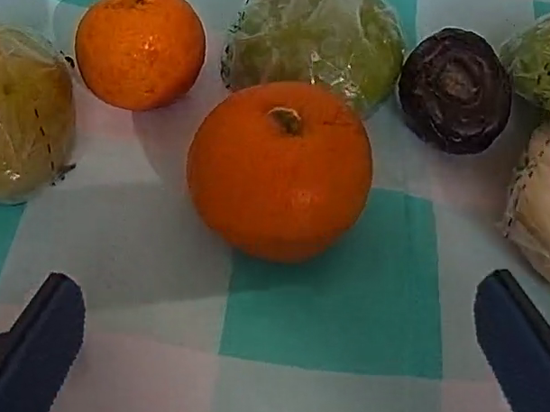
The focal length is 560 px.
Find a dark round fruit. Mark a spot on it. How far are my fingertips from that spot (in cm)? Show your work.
Where the fingertips would meet: at (281, 277), depth: about 13.1 cm
Dark round fruit: at (456, 91), depth: about 16.9 cm
Forward = object depth - fingertip depth = 16.9 - 13.1 = 3.8 cm
Right of the fingertips: about 5.5 cm
Down from the fingertips: about -4.8 cm
Total distance = sqrt(forward^2 + right^2 + down^2) = sqrt(3.8^2 + 5.5^2 + (-4.8)^2) = 8.2 cm
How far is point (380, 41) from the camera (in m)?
0.166
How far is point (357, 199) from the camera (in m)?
0.130
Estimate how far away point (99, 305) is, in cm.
12.4
